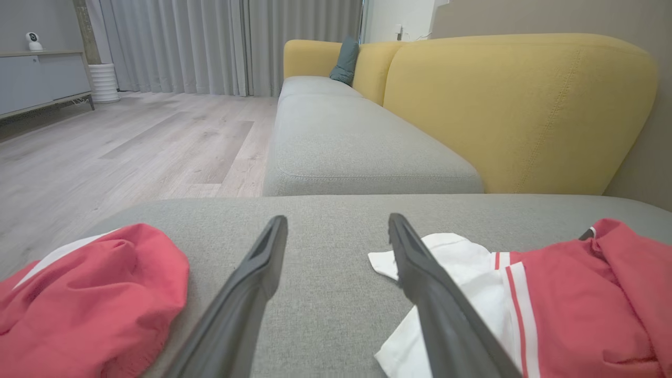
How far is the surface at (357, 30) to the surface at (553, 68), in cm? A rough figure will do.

333 cm.

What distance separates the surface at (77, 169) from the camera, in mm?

1228 mm.

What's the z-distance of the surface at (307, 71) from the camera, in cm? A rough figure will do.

256 cm.

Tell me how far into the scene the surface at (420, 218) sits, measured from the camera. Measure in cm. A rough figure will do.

37 cm.

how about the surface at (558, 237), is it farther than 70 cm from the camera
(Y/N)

N.

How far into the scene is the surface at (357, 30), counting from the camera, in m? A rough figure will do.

3.26 m.

